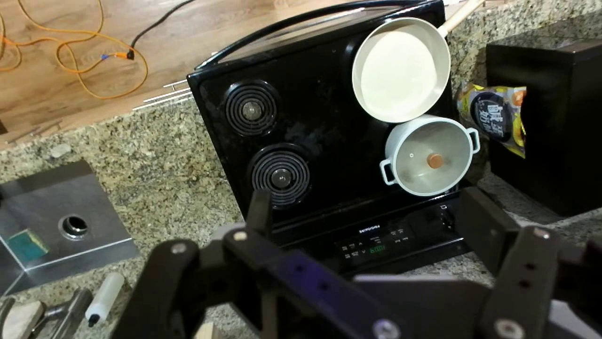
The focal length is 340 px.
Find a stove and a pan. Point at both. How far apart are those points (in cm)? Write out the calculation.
Stove: pixel (324, 137), depth: about 107.3 cm
Pan: pixel (400, 70), depth: about 101.0 cm
Difference across the image: about 28.7 cm
Depth difference = 107.3 - 101.0 = 6.3 cm
Distance = sqrt(difference across the image^2 + depth difference^2) = sqrt(28.7^2 + 6.3^2) = 29.4 cm
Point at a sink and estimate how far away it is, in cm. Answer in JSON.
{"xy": [52, 207], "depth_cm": 119.3}
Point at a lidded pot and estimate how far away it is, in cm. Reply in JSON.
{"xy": [430, 160], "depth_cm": 101.2}
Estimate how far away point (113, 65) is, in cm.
171.4
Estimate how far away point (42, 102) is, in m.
1.73
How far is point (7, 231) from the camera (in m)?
1.22
